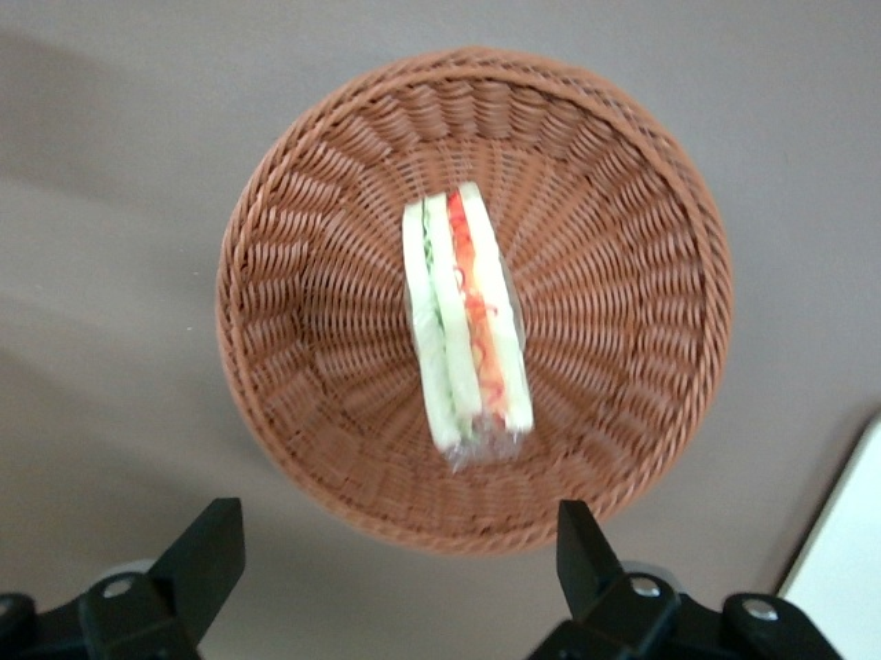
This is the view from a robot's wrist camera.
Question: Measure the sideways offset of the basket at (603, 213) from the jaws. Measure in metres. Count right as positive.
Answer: 0.110

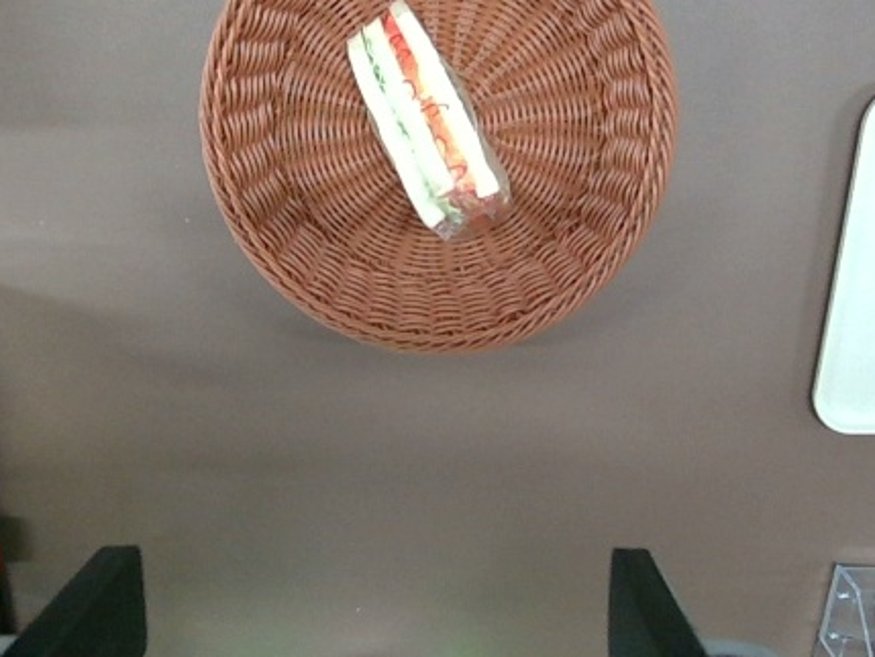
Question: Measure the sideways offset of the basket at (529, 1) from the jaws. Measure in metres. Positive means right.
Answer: 0.069

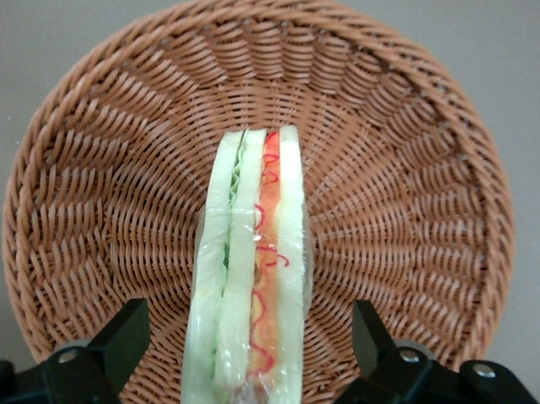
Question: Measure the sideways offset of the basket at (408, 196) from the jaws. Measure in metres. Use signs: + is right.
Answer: 0.101

